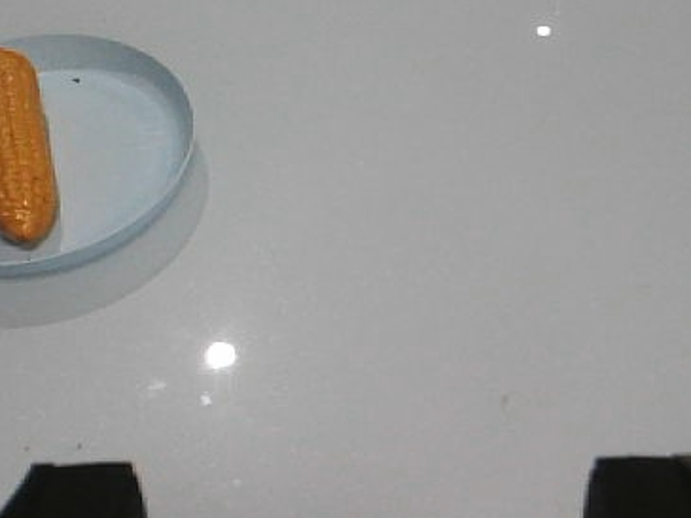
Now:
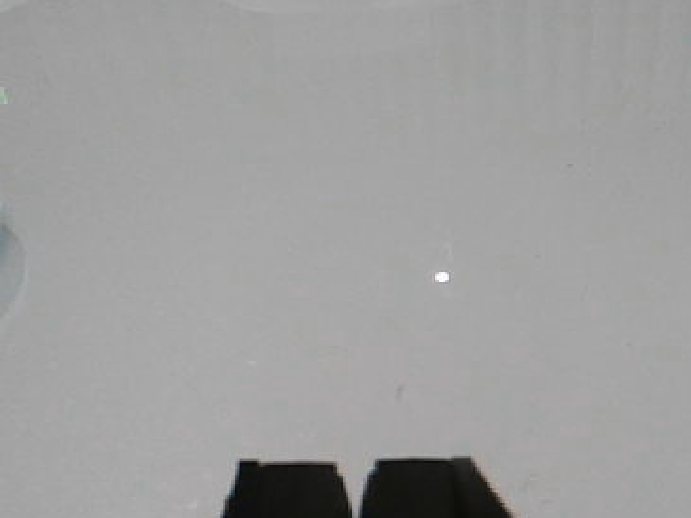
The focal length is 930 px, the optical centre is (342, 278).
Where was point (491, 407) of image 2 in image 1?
[581, 432]
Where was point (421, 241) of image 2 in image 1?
[552, 238]
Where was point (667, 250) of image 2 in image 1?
out of view
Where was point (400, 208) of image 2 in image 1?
[540, 194]
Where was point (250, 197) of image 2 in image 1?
[408, 149]
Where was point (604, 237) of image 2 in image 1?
out of view
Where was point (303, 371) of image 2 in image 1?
[436, 360]
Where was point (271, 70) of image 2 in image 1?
out of view
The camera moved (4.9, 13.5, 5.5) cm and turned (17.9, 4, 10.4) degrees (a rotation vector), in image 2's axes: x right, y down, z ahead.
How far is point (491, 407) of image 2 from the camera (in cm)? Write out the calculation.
In image 1: (581, 432)
Lens distortion: small
Without the rotation = (581, 432) rotated by (-17.9, -4, -10.4) degrees = (587, 704)
Shift in y = 704 - 407 = 297 px
Pixels from centre = 704 - 278 = 426 px
Depth = (focal length * move down - pixels from centre * move ahead) / shift = (930 * 13.5 - 426 * 5.5) / 297 = (12555 - 2343) / 297 = 10212 / 297 = 34.4 cm
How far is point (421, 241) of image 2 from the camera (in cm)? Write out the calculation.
In image 1: (552, 238)
Lens distortion: small
Without the rotation = (552, 238) rotated by (-17.9, -4, -10.4) degrees = (506, 499)
Shift in y = 499 - 241 = 258 px
Pixels from centre = 499 - 278 = 221 px
Depth = (focal length * move down - pixels from centre * move ahead) / shift = (930 * 13.5 - 221 * 5.5) / 258 = (12555 - 1215.5) / 258 = 11339.5 / 258 = 44.0 cm
